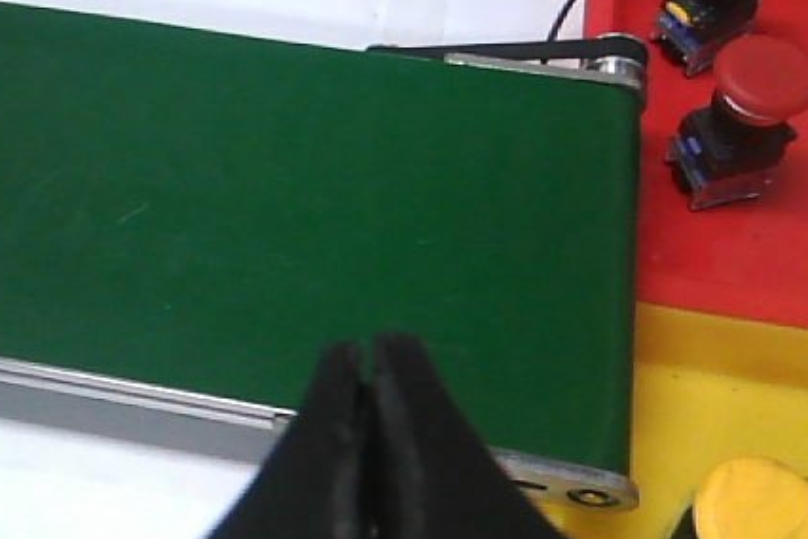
Prompt: which way from the yellow tray at pixel (723, 388) are the jaws in the image, right or left?
Response: left

Prompt: Closer to the gripper's fingertips: the yellow button at pixel (761, 520) or the small red-capped push button at pixel (767, 76)?
Response: yellow button

Prompt: Considering only the image's vertical axis, to reach the small red-capped push button at pixel (767, 76), which way does the yellow tray at pixel (723, 388) need to move?
Response: up

